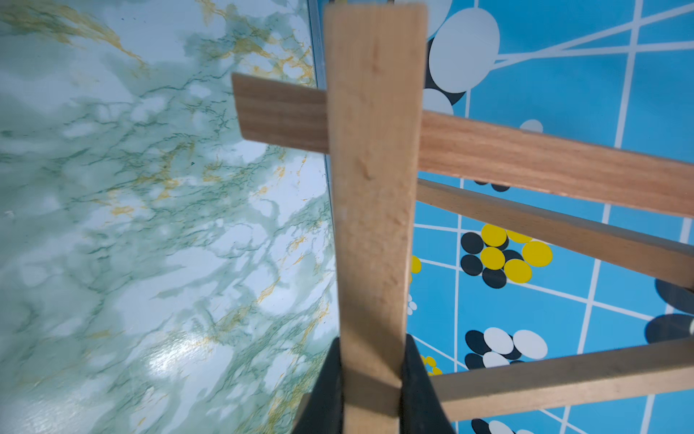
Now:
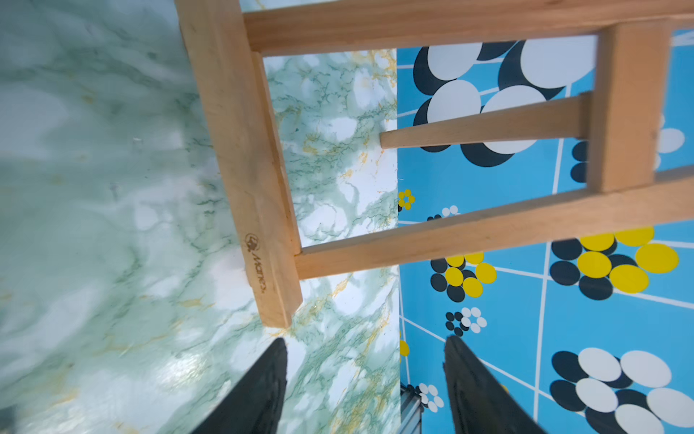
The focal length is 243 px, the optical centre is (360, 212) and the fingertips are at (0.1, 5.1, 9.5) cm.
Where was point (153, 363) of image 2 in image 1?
[69, 387]
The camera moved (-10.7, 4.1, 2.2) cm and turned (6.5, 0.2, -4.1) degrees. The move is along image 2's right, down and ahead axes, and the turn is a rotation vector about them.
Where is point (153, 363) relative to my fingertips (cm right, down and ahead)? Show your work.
In image 1: (69, 387)
Lens distortion: small
With the camera's turn undone = (69, 387) rotated by (-6.5, -0.2, 4.1) degrees = (26, 409)
Shift in x = 26 − 153 = -127 px
Pixels from centre = 26 − 360 = -334 px
Depth = (focal length × move right − pixels from centre × move ahead) / shift = (243 × (-10.7) − (-334) × 2.2) / (-127) = (-2600.1 − (-734.8)) / (-127) = -1865.3 / (-127) = 14.7 cm
Right of the camera ≈ -12.6 cm
Down from the camera ≈ 8.6 cm
From the fingertips = (right, down, depth) − fingertips = (-12.6, 8.6, 14.7) − (0.1, 5.1, 9.5) = (-12.7, 3.5, 5.2) cm
Would the fingertips close on that exact spot? no
